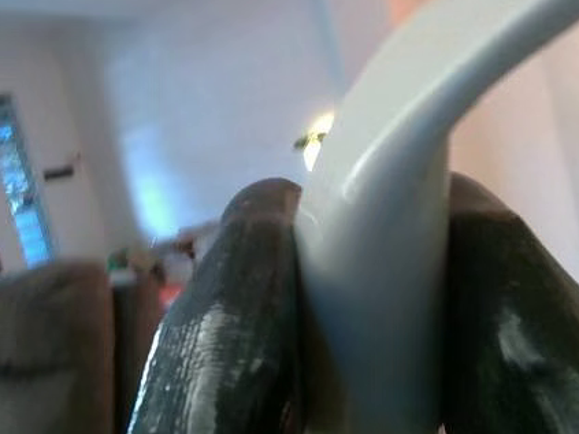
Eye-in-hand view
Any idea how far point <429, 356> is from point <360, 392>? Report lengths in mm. From point <429, 356> to point <360, 392> it is 10 mm.
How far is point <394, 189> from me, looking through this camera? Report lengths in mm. The distance from the camera to point <394, 189> is 61 mm.
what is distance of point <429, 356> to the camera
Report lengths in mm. The camera sees point <429, 356> at a depth of 69 mm.
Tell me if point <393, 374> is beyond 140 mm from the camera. no
